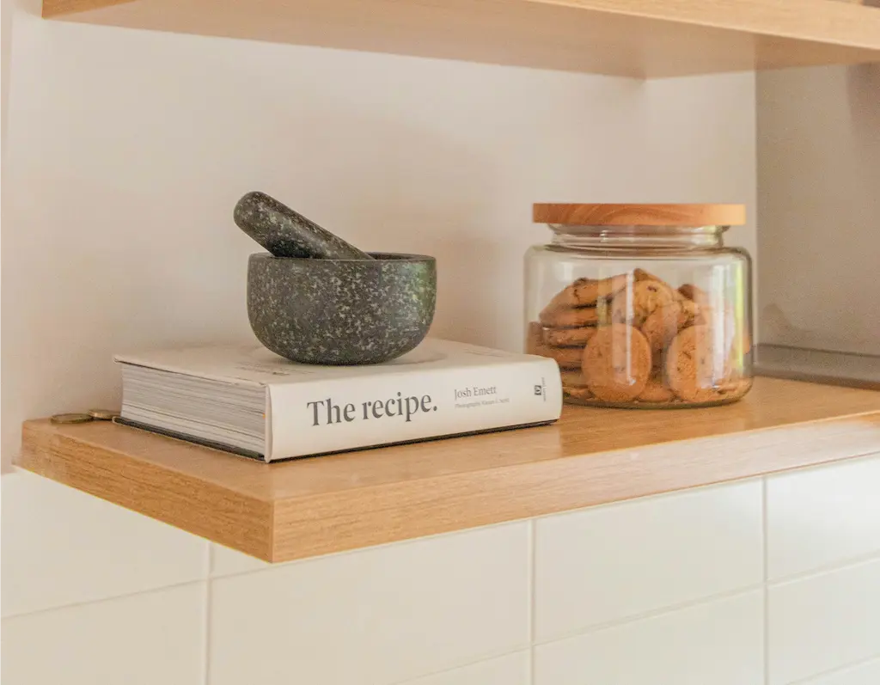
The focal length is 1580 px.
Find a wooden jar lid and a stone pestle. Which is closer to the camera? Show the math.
Wooden jar lid: at (639, 214), depth ≈ 118.1 cm
Stone pestle: at (290, 230), depth ≈ 106.3 cm
Depths: 106.3 < 118.1
Answer: stone pestle
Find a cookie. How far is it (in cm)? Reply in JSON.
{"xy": [586, 292], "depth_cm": 119.0}
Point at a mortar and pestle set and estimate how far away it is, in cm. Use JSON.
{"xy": [331, 290], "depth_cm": 105.0}
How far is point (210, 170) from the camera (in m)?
1.180
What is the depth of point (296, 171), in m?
1.222
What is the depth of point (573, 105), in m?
1.387
